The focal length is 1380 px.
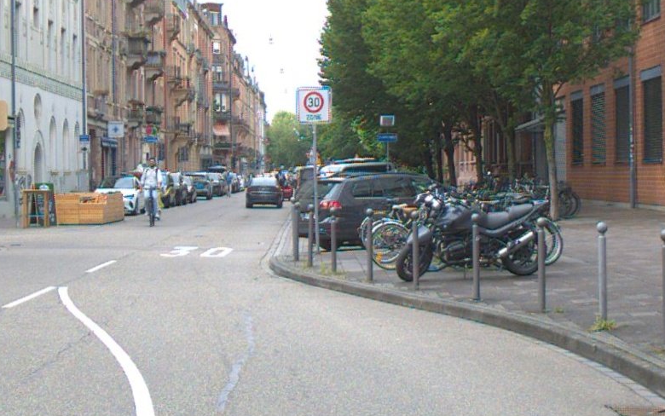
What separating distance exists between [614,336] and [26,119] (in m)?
40.5

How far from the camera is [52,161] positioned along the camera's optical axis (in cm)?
5630

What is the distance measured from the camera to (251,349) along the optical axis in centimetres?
1255

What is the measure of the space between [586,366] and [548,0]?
24210 mm

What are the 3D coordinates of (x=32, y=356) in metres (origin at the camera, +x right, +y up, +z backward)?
(-2.58, -1.22, -11.75)

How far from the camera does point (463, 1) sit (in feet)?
113

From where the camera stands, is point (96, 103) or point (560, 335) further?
point (96, 103)

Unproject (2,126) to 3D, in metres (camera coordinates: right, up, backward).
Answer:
(-10.00, 2.35, -41.26)

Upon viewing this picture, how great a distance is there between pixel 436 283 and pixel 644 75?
23.0 meters

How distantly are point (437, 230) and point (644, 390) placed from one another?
324 inches

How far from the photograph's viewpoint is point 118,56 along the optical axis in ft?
243

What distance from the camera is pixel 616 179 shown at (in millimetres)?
43269

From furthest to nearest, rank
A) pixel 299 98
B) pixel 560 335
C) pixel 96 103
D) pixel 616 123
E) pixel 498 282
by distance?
pixel 96 103 → pixel 616 123 → pixel 299 98 → pixel 498 282 → pixel 560 335

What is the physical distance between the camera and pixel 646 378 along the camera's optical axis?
10790mm

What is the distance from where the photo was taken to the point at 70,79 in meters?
59.6

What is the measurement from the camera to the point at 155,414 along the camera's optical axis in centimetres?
907

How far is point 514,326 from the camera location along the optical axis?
46.6 feet

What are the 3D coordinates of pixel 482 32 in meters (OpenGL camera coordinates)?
(3.66, 4.09, -33.76)

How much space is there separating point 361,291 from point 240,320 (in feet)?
11.5

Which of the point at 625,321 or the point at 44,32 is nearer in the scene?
the point at 625,321

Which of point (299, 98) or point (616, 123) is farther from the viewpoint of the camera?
point (616, 123)

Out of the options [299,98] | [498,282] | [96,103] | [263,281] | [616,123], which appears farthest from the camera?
[96,103]

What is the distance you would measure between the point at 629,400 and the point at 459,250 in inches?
334
